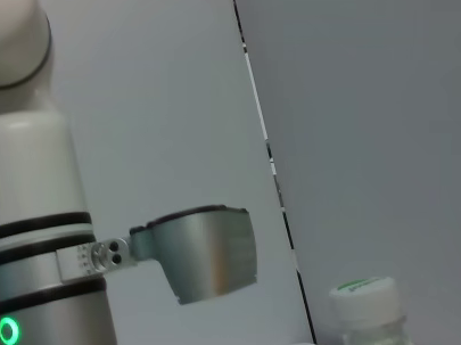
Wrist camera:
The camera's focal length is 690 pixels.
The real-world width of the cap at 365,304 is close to 0.030 meters.
